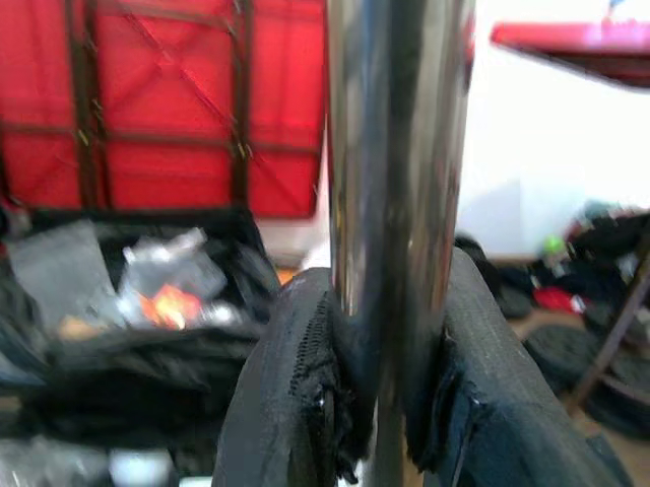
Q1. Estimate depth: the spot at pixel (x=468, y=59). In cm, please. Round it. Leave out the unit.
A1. 6

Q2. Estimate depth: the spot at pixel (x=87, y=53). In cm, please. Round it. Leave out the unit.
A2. 98

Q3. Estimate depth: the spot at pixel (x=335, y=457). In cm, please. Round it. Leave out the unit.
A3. 6

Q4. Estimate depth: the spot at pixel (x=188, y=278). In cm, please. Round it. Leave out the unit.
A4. 80

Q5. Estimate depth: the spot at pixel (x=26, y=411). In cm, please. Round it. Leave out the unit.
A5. 54

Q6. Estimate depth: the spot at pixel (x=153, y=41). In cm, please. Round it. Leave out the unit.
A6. 101

